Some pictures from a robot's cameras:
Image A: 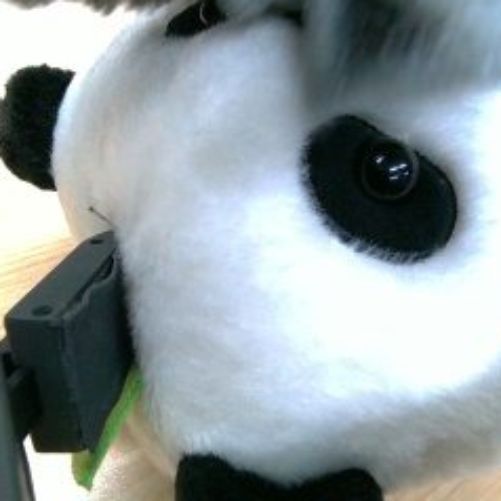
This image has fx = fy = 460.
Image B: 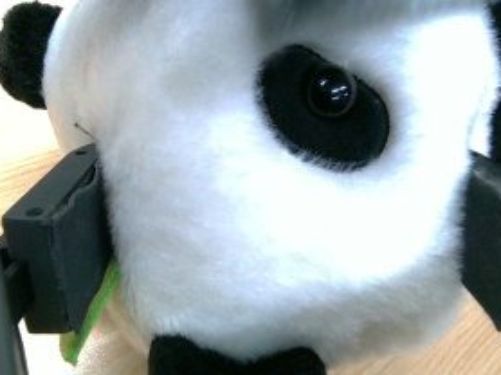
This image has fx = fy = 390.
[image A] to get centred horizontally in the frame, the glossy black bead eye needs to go left.
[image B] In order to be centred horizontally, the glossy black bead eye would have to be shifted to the left.
